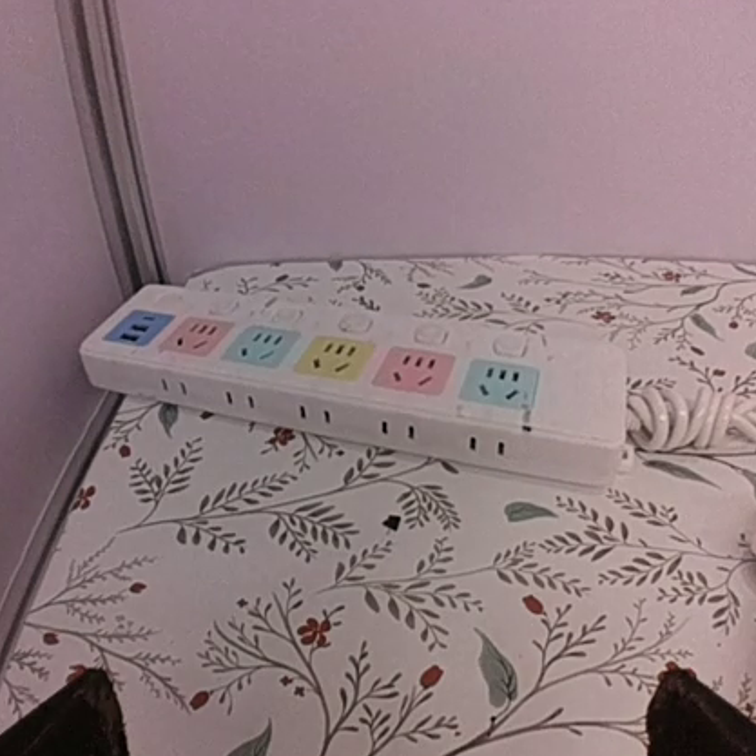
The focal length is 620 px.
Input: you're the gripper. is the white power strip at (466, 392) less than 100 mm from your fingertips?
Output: Nope.
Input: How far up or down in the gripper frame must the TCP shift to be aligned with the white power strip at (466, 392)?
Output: Down: 30 mm.
